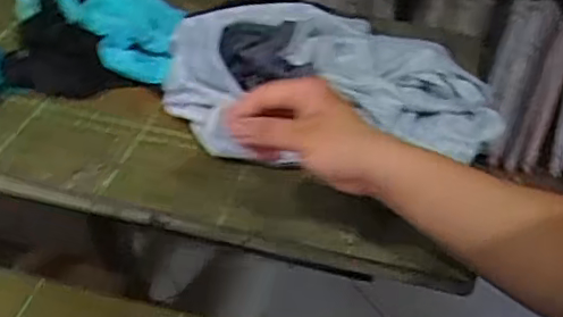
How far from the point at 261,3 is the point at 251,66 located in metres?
0.100

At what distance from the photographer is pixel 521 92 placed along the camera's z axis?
1884mm

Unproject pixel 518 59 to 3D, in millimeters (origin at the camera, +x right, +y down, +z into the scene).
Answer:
(712, -297, 1922)

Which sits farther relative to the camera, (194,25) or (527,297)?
(194,25)

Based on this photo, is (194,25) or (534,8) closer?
(194,25)

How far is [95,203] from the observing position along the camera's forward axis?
20.87 inches

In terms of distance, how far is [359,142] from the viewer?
1.428 ft

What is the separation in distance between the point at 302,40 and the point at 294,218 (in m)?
0.232

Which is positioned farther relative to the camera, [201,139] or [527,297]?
[201,139]

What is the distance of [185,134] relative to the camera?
0.589 meters

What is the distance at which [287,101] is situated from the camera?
0.450 metres

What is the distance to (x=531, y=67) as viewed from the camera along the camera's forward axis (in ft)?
6.217

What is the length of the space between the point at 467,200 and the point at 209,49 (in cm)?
30.6

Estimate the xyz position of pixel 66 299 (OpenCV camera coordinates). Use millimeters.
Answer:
(-148, 97, 442)

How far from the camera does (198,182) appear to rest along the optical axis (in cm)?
56.1

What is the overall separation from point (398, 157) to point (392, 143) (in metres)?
0.011

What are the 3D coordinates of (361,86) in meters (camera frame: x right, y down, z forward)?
(0.074, -0.066, 0.591)

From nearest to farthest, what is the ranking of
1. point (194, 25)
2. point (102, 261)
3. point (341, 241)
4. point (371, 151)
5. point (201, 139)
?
point (371, 151) < point (341, 241) < point (201, 139) < point (194, 25) < point (102, 261)

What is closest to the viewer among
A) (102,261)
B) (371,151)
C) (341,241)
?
(371,151)

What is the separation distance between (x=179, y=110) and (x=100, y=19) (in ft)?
0.517

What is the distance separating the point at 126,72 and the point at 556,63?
1605 mm

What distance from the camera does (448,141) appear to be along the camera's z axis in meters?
0.582

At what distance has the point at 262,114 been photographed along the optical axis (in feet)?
1.468
